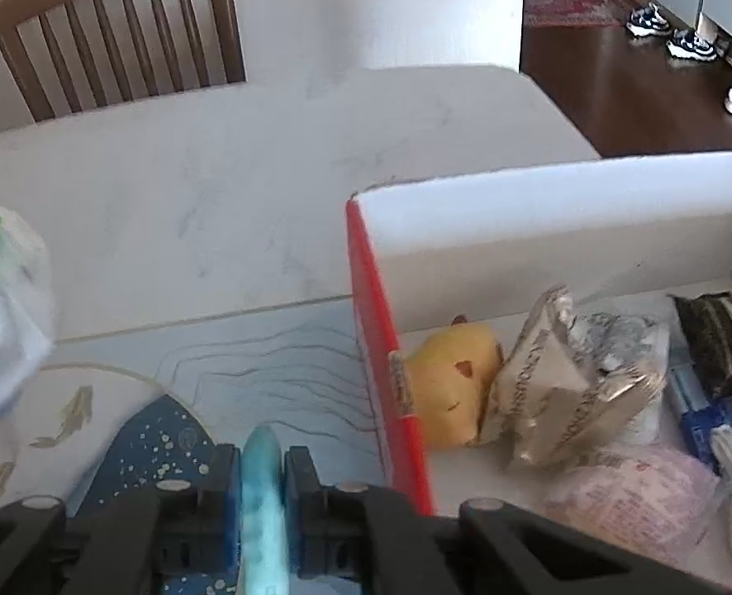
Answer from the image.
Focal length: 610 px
Looking through the camera, the thin pale-blue strip seen at 265,494 is about 11.4 centimeters away.
The picture puts the surface at 718,541 at a depth of 25.4 centimeters.
When the yellow toy seen at 451,383 and the surface at 210,18 are compared by camera distance, the farther is the surface at 210,18.
The surface at 584,84 appears at a camera distance of 220.7 centimeters.
The depth of the surface at 375,98 exceeds that of the surface at 427,587 by 47.2 centimeters.
Looking through the camera, the surface at 633,506 is about 23.9 centimeters away.
Taking depth into account, the thin pale-blue strip seen at 265,494 and the surface at 85,46 are 112.0 centimeters apart.
The segment joining the surface at 375,98 and the yellow toy seen at 451,383 has a length of 33.6 centimeters.
